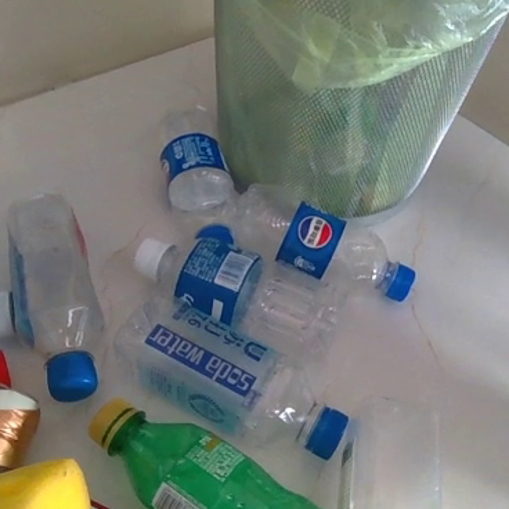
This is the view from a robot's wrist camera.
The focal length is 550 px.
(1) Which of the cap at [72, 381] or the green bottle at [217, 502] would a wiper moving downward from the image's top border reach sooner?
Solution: The cap
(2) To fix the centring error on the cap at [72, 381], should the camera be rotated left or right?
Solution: Left
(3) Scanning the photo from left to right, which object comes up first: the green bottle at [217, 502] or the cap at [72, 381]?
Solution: The cap
